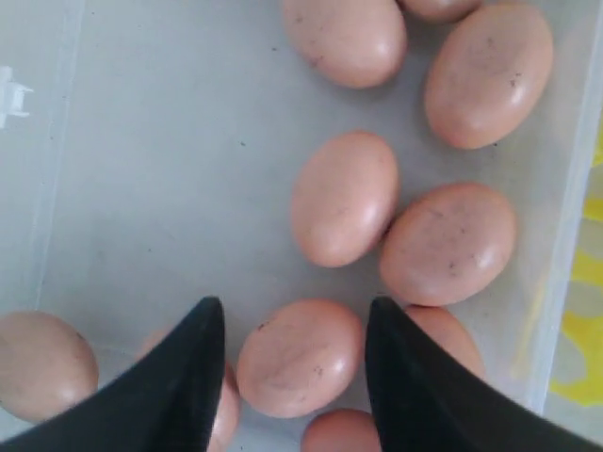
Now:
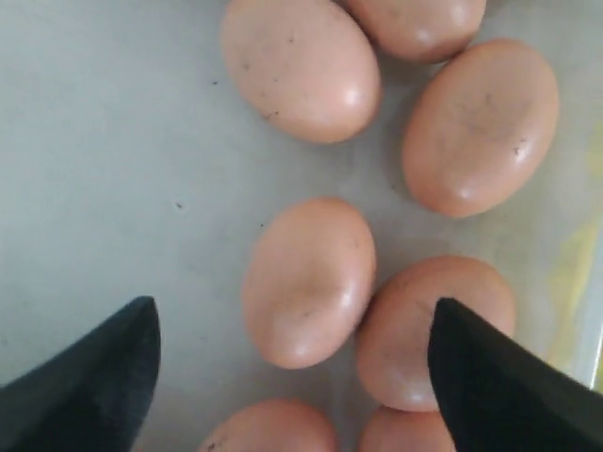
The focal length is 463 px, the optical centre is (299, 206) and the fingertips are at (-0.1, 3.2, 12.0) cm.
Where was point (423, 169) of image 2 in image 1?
[439, 104]
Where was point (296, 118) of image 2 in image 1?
[337, 61]
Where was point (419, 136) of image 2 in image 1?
[436, 77]
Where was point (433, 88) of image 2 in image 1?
[449, 40]
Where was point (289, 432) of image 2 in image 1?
[324, 319]
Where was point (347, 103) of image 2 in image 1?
[378, 50]
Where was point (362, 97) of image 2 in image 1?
[390, 47]
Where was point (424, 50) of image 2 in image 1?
[441, 8]
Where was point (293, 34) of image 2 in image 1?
out of view
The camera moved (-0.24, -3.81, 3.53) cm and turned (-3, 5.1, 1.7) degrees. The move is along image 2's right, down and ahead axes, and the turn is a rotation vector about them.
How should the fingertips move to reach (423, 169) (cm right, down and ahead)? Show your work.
Same point in image 1: (439, 104)
Lens distortion: small
Corrected for the turn = (439, 104) rotated by (3, -5.1, -1.7) degrees = (393, 77)
Shift in y = 77 - 169 = -92 px
Pixels from centre = 77 - 206 = -129 px
Depth = (focal length × move down - pixels from centre × move ahead) / shift = (463 × (-3.81) - (-129) × 3.53) / (-92) = (-1764.03 - (-455.37)) / (-92) = -1308.66 / (-92) = 14.2 cm
Right of the camera = (x - centre x) × depth / focal length = (423 - 299) × 14.2 / 463 = 3.8 cm
Down from the camera = (y - centre y) × depth / focal length = (169 - 206) × 14.2 / 463 = -1.1 cm
Offset = (right, down, depth) - fingertips = (3.8, -1.1, 14.2) - (-0.1, 3.2, 12.0) = (3.9, -4.3, 2.2) cm
Between the fingers? no
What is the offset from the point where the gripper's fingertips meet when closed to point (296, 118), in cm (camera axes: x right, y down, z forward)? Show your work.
Same point in image 1: (337, 61)
Lens distortion: small
Corrected for the turn = (337, 61) rotated by (3, -5.1, -1.7) degrees = (291, 34)
Shift in y = 34 - 118 = -84 px
Pixels from centre = 34 - 206 = -172 px
Depth = (focal length × move down - pixels from centre × move ahead) / shift = (463 × (-3.81) - (-172) × 3.53) / (-84) = (-1764.03 - (-607.16)) / (-84) = -1156.87 / (-84) = 13.8 cm
Right of the camera = (x - centre x) × depth / focal length = (296 - 299) × 13.8 / 463 = -0.1 cm
Down from the camera = (y - centre y) × depth / focal length = (118 - 206) × 13.8 / 463 = -2.6 cm
Offset = (right, down, depth) - fingertips = (-0.1, -2.6, 13.8) - (-0.1, 3.2, 12.0) = (0.0, -5.8, 1.8) cm
Between the fingers? no
